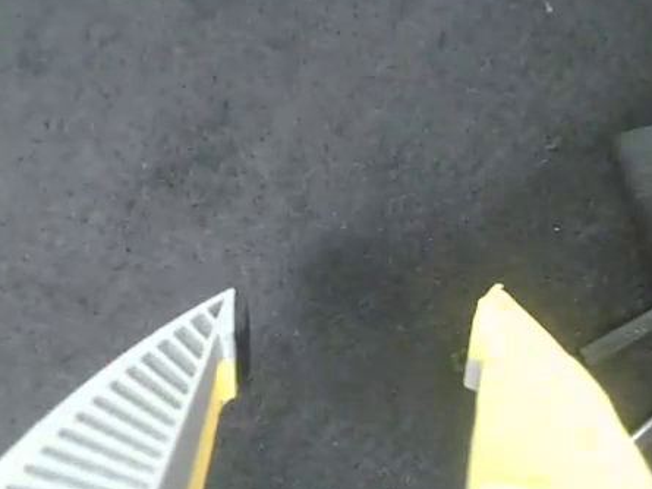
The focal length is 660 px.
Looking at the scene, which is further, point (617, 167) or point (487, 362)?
point (617, 167)

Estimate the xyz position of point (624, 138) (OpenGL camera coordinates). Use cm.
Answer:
(6.4, 2.3, -14.8)

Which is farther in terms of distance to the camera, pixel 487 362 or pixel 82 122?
pixel 82 122

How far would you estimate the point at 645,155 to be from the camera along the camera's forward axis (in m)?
0.15

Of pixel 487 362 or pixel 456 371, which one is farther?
pixel 456 371

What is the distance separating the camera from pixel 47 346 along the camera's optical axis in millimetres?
153

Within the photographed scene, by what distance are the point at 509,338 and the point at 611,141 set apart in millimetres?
60

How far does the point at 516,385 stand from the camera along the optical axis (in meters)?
0.10

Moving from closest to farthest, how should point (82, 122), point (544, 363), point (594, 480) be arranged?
1. point (594, 480)
2. point (544, 363)
3. point (82, 122)

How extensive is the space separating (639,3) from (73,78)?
0.395ft

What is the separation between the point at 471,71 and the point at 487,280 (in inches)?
1.84

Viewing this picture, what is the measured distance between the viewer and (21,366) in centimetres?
15.4

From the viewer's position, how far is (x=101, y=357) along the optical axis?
0.15m

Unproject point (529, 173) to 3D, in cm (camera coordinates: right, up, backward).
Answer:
(4.4, 1.6, -14.9)

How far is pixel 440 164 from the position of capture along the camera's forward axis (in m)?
0.15

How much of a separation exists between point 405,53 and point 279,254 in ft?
0.17

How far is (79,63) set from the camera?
139 mm

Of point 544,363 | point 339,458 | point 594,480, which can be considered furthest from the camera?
point 339,458

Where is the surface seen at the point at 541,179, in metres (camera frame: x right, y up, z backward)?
(0.047, 0.014, -0.149)

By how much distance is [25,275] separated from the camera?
0.15 metres

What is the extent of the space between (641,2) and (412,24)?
47mm

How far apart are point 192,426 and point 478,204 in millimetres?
82

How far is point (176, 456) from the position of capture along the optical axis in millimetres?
91
